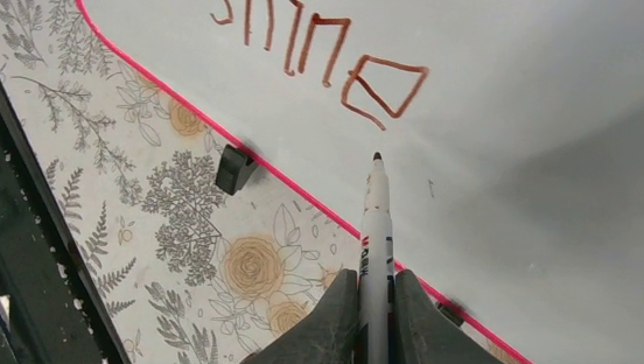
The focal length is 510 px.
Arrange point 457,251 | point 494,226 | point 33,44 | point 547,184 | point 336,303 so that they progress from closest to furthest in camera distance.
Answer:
point 336,303
point 547,184
point 494,226
point 457,251
point 33,44

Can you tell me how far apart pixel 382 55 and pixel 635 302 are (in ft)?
0.435

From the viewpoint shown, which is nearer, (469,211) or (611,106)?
(611,106)

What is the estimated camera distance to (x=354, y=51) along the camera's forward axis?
0.642ft

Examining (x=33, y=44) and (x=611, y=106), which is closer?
(x=611, y=106)

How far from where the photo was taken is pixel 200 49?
0.263m

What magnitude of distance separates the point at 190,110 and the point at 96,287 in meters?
0.143

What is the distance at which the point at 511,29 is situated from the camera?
0.148m

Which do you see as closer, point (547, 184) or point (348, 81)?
point (547, 184)

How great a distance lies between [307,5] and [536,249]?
13.0 centimetres

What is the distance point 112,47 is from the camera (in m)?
0.317

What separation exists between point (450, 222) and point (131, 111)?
232 millimetres

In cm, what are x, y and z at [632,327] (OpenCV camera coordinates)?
(12.2, 5.7, 18.1)

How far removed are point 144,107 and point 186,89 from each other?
0.064 meters

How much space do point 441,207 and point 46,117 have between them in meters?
0.289

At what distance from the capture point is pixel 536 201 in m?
0.178

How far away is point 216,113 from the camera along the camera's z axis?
29.0 centimetres

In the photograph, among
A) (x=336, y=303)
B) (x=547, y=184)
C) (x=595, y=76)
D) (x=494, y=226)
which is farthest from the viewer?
(x=494, y=226)

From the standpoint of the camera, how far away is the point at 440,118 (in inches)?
7.32

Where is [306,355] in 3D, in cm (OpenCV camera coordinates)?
(-0.2, 2.9, 8.3)

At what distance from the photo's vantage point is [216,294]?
0.325m

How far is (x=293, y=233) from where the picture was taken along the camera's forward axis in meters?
0.311

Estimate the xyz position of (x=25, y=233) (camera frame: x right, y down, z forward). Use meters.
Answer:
(-0.203, 0.037, 0.369)
